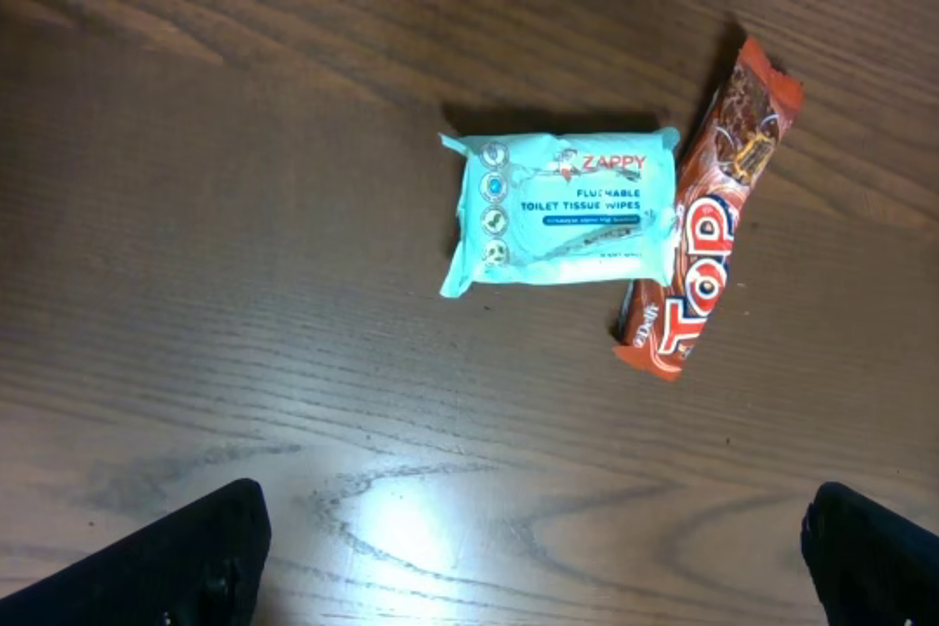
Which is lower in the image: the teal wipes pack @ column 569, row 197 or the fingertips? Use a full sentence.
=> The fingertips are lower in the image.
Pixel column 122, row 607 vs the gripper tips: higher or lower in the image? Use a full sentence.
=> Pixel column 122, row 607 is lower in the image.
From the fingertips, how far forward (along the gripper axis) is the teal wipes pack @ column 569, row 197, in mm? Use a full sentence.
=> Looking down the gripper's axis, the fingertips are behind the teal wipes pack @ column 569, row 197 by 200 mm.
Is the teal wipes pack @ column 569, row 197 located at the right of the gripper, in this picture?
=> yes
